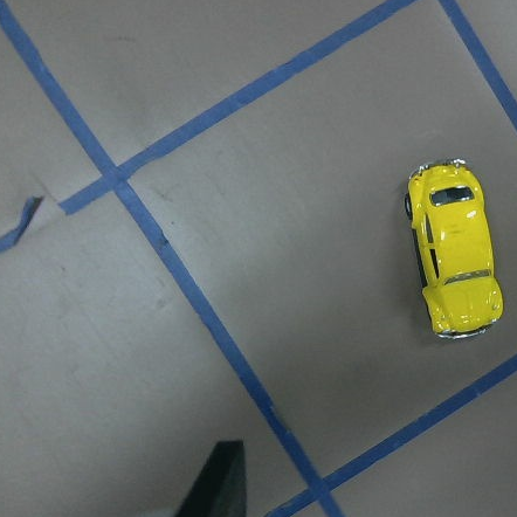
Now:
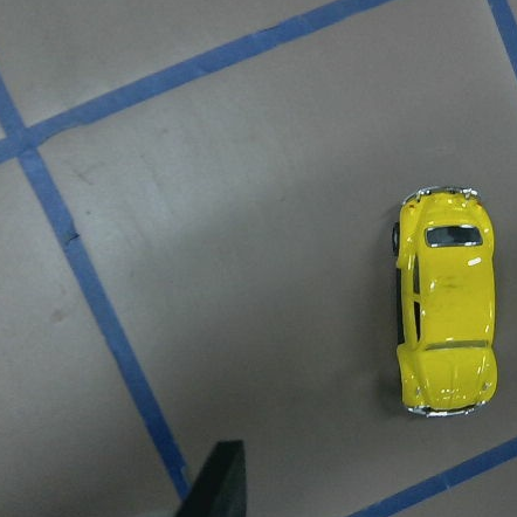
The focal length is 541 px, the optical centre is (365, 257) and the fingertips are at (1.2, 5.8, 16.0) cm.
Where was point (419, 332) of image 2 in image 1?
[437, 272]
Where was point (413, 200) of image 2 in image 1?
[416, 175]
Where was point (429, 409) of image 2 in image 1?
[454, 333]
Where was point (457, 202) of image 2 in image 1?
[450, 171]
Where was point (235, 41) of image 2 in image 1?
[262, 77]
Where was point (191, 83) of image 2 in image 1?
[234, 114]
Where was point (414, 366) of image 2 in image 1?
[438, 300]
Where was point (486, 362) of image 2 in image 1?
[491, 288]
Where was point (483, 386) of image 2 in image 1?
[493, 308]
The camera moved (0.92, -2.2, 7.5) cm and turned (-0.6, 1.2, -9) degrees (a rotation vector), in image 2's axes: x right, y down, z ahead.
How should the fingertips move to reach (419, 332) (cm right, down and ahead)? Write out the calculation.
Same point in image 1: (437, 272)
Lens distortion: small
With the camera's turn undone = (437, 272) rotated by (0.6, -1.2, 9) degrees = (423, 276)
Disparity in y = 276 - 332 = -56 px
Pixels from centre = 276 - 257 = 19 px
Depth = (focal length × move down - pixels from centre × move ahead) / disparity = (541 × (-2.2) - 19 × 7.5) / (-56) = (-1190.2 - 142.5) / (-56) = -1332.7 / (-56) = 23.8 cm
Right of the camera = (x - centre x) × depth / focal length = (419 - 365) × 23.8 / 541 = 2.4 cm
Down from the camera = (y - centre y) × depth / focal length = (332 - 257) × 23.8 / 541 = 3.3 cm
From the fingertips = (right, down, depth) - fingertips = (2.4, 3.3, 23.8) - (1.2, 5.8, 16.0) = (1.2, -2.5, 7.8) cm
If I closed now, would that point be between the fingertips? no
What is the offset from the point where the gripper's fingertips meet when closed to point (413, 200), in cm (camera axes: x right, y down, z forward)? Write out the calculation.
Same point in image 1: (416, 175)
Lens distortion: small
With the camera's turn undone = (416, 175) rotated by (0.6, -1.2, 9) degrees = (417, 177)
Disparity in y = 177 - 200 = -23 px
Pixels from centre = 177 - 257 = -80 px
Depth = (focal length × move down - pixels from centre × move ahead) / disparity = (541 × (-2.2) - (-80) × 7.5) / (-23) = (-1190.2 - (-600)) / (-23) = -590.2 / (-23) = 25.7 cm
Right of the camera = (x - centre x) × depth / focal length = (413 - 365) × 25.7 / 541 = 2.3 cm
Down from the camera = (y - centre y) × depth / focal length = (200 - 257) × 25.7 / 541 = -2.7 cm
From the fingertips = (right, down, depth) - fingertips = (2.3, -2.7, 25.7) - (1.2, 5.8, 16.0) = (1.1, -8.5, 9.7) cm
If I closed now, would that point be between the fingertips? no
